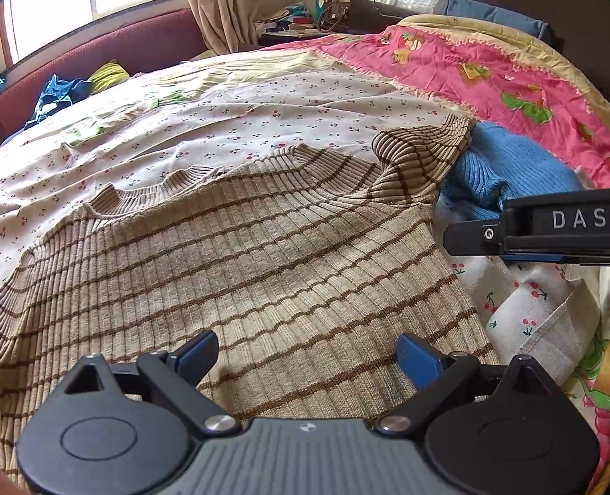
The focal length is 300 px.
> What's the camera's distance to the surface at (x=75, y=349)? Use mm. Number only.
172
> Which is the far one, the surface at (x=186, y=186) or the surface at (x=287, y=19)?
surface at (x=287, y=19)
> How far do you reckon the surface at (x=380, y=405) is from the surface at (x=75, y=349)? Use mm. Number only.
221
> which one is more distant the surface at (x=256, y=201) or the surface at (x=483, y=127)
surface at (x=483, y=127)
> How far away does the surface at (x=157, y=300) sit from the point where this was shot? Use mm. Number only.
208
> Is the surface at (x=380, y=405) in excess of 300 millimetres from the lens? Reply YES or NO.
NO
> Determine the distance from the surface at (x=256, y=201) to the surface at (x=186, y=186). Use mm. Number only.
83
